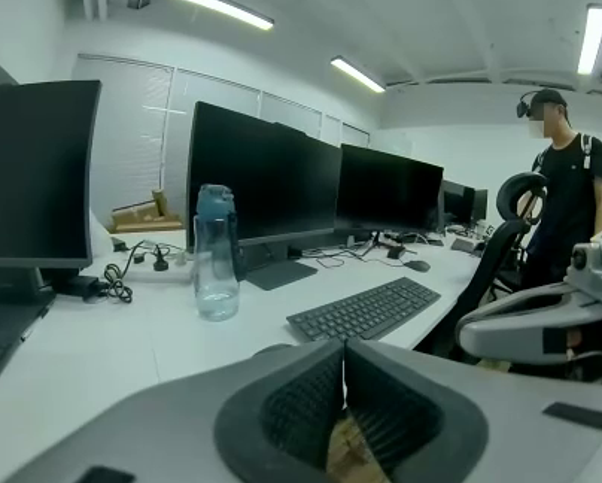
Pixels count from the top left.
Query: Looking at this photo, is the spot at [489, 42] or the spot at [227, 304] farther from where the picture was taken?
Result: The spot at [489, 42]
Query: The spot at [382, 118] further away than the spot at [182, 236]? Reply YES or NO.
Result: YES
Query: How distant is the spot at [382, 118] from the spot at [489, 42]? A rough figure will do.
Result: 2.5 m
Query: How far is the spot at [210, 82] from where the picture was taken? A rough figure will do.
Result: 2.4 m
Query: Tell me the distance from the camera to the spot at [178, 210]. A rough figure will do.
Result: 2.7 m
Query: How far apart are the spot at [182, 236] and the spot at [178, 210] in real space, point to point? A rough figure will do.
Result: 1.9 m
